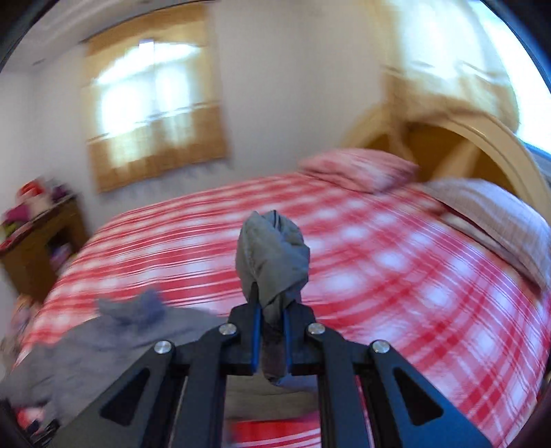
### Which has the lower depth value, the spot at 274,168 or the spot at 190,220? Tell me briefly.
That would be the spot at 190,220.

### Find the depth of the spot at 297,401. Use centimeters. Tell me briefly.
That's 22.9 cm.

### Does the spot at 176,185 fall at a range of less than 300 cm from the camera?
yes

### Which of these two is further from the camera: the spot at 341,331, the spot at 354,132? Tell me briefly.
My answer is the spot at 354,132.

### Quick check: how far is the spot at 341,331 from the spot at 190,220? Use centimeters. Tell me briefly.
Estimated: 73.2 cm.

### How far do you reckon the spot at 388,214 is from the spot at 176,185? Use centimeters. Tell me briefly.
Best guess: 181.9 cm.

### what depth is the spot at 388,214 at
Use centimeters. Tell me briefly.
Approximately 67.7 cm.

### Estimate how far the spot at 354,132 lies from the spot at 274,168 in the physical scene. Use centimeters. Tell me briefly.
It comes to 94.7 cm.

